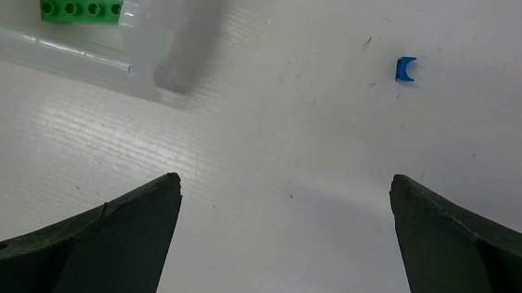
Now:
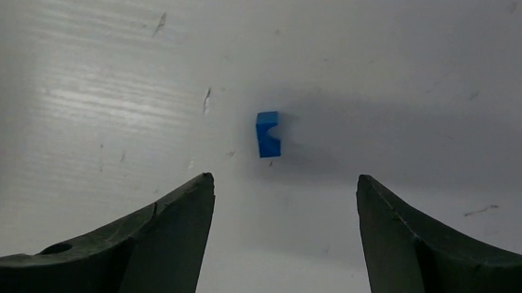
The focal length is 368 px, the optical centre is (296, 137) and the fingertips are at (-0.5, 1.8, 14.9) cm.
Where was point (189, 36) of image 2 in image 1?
[367, 3]
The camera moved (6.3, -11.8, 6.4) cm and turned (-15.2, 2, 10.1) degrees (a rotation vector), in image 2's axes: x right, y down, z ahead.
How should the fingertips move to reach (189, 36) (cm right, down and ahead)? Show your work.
In image 1: (367, 3)
Lens distortion: small
With the camera's turn undone = (367, 3) rotated by (15.2, -2, -10.1) degrees = (326, -133)
Parallax in y = -133 - 36 = -169 px
Pixels from centre = -133 - 137 = -270 px
Depth = (focal length * move down - pixels from centre * move ahead) / parallax = (368 * (-11.8) - (-270) * 6.4) / (-169) = (-4342.4 - (-1728)) / (-169) = -2614.4 / (-169) = 15.5 cm
Right of the camera = (x - centre x) * depth / focal length = (189 - 296) * 15.5 / 368 = -4.5 cm
Down from the camera = (y - centre y) * depth / focal length = (36 - 137) * 15.5 / 368 = -4.3 cm
From the fingertips = (right, down, depth) - fingertips = (-4.5, -4.3, 15.5) - (-0.5, 1.8, 14.9) = (-4.0, -6.1, 0.6) cm
Between the fingers? no
